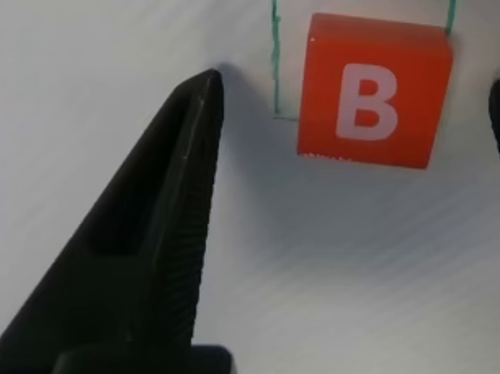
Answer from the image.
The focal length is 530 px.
The block — how wide is it in reality? Reply in plain English.
The true width of the block is 29 millimeters.
Estimate the distance between the camera and the block. Reply in plain English.
In camera coordinates, the block has a depth of 109 millimeters.
